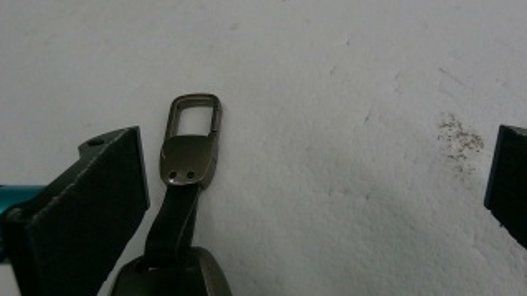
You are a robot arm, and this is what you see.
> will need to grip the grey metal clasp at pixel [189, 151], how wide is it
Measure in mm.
20 mm
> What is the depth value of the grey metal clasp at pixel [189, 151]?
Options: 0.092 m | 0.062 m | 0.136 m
0.136 m
